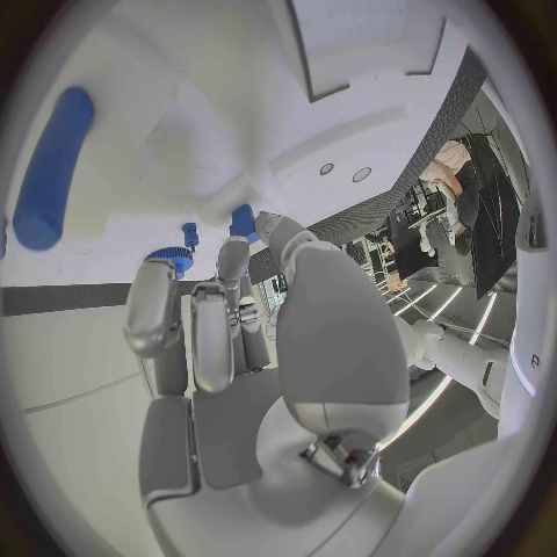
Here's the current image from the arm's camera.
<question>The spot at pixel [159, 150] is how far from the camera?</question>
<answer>About 5.9 cm</answer>
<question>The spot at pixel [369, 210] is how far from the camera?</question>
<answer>About 29.1 cm</answer>
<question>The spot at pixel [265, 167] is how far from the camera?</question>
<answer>About 10.4 cm</answer>
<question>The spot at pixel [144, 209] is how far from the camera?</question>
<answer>About 8.8 cm</answer>
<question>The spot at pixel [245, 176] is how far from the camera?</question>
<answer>About 10.6 cm</answer>
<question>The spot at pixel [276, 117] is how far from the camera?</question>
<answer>About 7.0 cm</answer>
